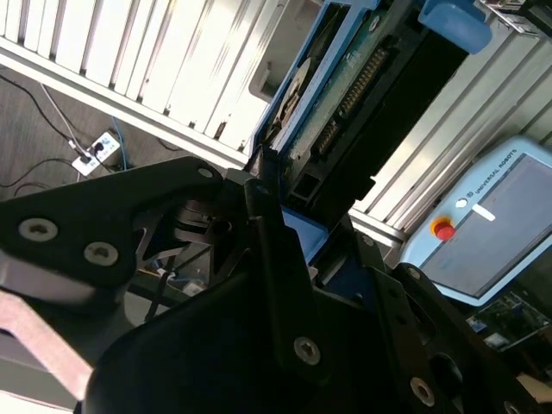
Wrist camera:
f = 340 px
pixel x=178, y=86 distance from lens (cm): 48
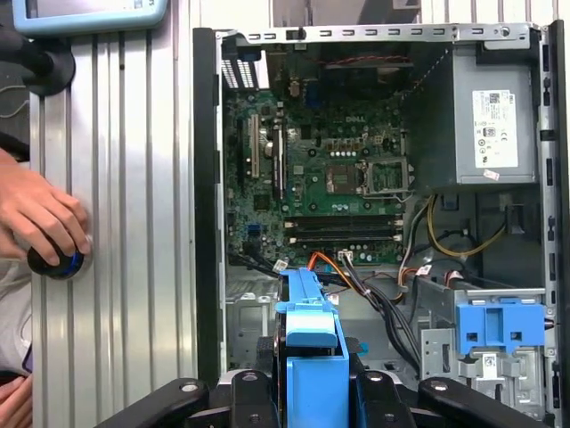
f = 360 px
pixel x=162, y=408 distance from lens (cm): 9
